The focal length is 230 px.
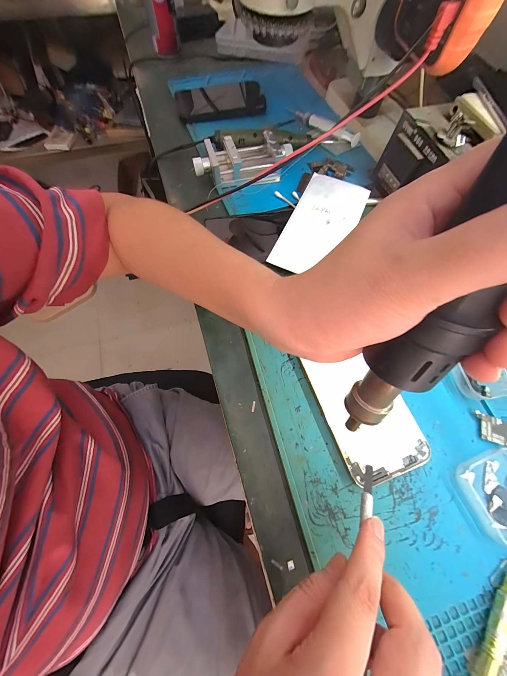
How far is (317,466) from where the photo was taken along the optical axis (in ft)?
0.681

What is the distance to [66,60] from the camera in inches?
26.65

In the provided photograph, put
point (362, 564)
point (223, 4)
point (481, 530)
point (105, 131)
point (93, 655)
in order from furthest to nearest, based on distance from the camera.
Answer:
point (105, 131)
point (223, 4)
point (93, 655)
point (481, 530)
point (362, 564)

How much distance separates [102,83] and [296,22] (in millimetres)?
766

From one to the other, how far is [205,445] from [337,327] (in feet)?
1.199

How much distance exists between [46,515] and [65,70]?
3.858 feet

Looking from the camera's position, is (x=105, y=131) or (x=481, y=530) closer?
(x=481, y=530)

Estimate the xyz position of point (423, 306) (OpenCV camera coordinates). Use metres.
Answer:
(0.060, -0.011, 0.082)

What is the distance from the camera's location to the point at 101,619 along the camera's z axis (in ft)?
0.881

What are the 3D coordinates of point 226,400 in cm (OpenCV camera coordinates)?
(-2.6, 6.1, 22.6)

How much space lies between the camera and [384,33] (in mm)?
273

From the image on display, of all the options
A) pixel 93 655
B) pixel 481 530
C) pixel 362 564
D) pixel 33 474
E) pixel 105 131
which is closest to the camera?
pixel 362 564

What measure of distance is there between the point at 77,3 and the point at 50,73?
468 mm

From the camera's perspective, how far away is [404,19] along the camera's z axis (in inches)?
8.39

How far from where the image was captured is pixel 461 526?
195 millimetres

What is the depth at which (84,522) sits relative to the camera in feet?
0.805

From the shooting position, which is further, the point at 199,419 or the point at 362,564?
the point at 199,419

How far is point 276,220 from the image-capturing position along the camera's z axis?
13.00 inches

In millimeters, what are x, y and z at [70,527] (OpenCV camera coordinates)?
(-176, 182, 223)

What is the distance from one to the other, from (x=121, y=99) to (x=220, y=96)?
421 mm

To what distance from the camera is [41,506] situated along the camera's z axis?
8.56 inches

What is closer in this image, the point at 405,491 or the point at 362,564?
the point at 362,564

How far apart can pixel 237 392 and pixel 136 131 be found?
869 mm
